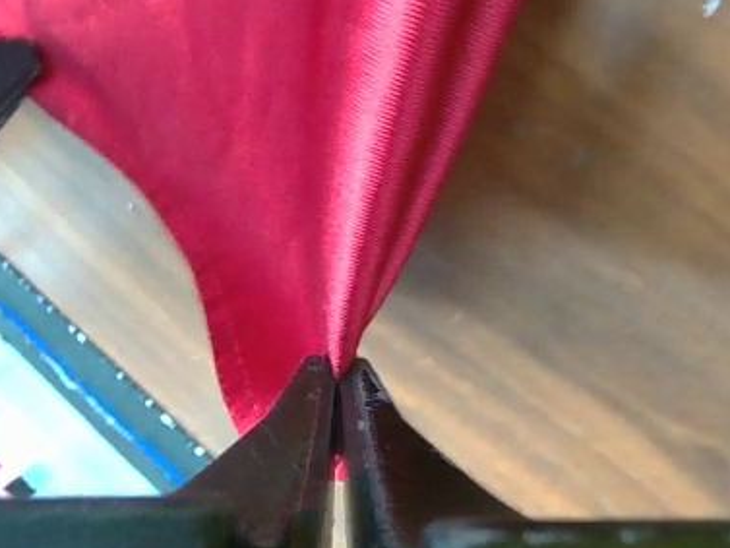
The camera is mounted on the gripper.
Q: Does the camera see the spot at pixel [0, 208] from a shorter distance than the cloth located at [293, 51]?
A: no
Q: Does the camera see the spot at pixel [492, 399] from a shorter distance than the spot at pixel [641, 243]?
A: no
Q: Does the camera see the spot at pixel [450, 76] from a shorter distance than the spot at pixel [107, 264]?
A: yes
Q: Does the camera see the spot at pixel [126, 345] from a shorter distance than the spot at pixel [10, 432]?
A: yes
